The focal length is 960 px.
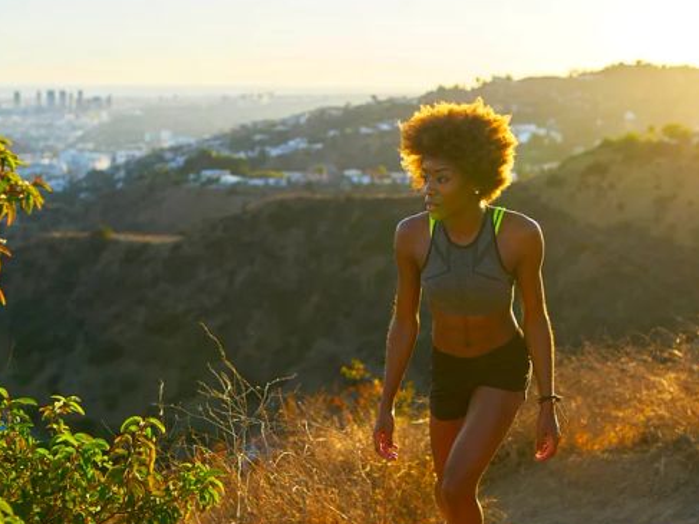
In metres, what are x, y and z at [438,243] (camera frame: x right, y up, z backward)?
(0.30, 0.06, -3.29)

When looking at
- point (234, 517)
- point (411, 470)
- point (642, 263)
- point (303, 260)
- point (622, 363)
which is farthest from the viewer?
point (303, 260)

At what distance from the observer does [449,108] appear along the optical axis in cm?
337

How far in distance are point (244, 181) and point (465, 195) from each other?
216ft

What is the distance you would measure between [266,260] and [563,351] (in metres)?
28.7

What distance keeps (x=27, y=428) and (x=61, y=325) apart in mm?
38978

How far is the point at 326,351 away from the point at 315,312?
3.03m

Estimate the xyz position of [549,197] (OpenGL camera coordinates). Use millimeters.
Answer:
(8850, 2864, -42819)

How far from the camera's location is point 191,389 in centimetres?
3256

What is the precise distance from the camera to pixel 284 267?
135ft

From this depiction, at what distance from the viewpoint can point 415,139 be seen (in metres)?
3.34

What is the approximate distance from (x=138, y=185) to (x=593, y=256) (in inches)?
1744

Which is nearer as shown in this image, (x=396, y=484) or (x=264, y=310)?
(x=396, y=484)

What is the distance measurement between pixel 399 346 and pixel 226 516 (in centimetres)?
145

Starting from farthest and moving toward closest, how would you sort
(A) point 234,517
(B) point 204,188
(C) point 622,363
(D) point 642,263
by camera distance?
1. (B) point 204,188
2. (D) point 642,263
3. (C) point 622,363
4. (A) point 234,517

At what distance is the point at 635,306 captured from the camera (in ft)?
106

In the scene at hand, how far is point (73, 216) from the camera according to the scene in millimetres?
69280

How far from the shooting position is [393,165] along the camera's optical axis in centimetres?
7657

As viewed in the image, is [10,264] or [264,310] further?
[10,264]

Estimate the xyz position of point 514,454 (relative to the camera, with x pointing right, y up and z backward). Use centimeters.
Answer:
(116, -135, -673)

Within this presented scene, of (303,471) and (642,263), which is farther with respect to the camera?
(642,263)

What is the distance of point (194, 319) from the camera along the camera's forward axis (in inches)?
1501

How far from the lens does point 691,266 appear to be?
34345mm
